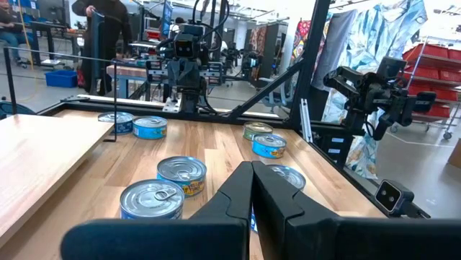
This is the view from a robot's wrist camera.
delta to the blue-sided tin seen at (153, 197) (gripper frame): left 120 mm, down 139 mm and forward 174 mm
